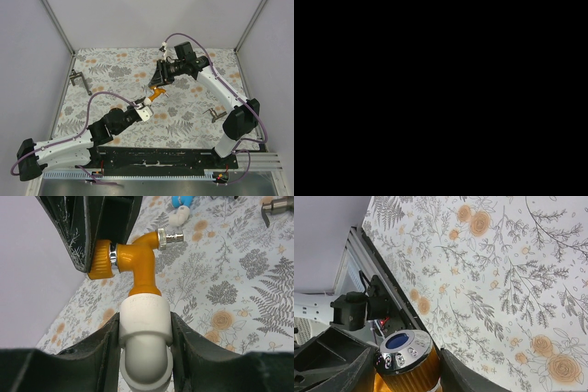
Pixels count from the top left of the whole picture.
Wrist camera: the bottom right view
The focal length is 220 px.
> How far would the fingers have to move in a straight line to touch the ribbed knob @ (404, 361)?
0.023 m
